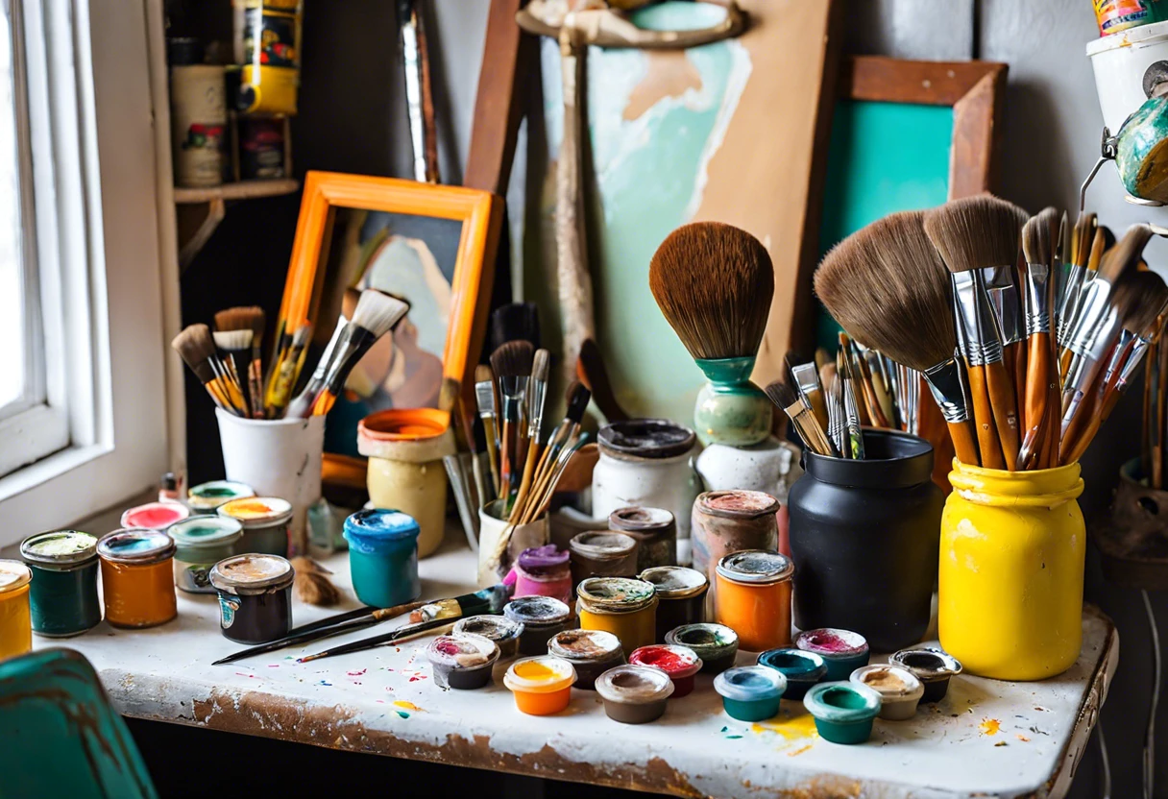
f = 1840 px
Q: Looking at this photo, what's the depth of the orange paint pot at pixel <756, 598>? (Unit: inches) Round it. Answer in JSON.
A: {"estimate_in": 49}
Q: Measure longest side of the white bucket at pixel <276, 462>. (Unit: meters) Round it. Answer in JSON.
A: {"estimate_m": 0.13}
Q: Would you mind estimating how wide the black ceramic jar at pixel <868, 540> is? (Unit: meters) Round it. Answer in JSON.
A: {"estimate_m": 0.10}
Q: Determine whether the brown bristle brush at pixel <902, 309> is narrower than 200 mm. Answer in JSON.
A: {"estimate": true}
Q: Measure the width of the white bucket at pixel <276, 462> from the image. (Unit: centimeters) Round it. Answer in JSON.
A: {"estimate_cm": 8}
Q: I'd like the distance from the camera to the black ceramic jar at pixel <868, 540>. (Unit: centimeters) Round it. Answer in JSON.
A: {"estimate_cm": 123}
